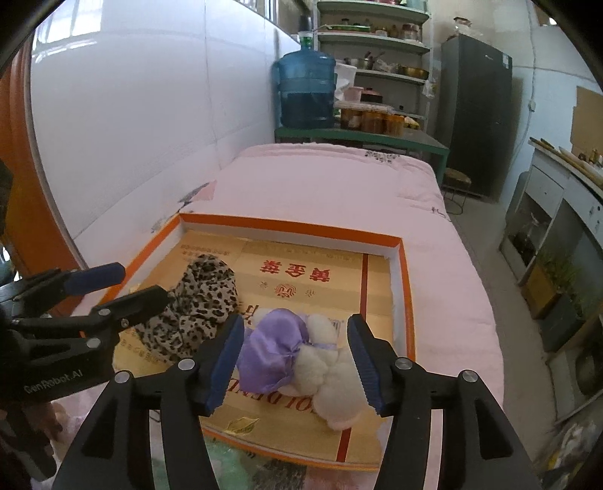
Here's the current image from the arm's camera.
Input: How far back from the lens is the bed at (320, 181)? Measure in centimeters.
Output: 44.7 cm
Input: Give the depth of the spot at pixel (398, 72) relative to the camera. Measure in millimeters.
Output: 1382 mm
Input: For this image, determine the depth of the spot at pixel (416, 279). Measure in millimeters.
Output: 246 mm
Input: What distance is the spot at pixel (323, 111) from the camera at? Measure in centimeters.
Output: 92.9 cm
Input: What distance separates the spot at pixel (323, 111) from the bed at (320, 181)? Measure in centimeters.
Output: 71.9 cm
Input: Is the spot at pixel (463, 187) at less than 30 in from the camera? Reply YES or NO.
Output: NO
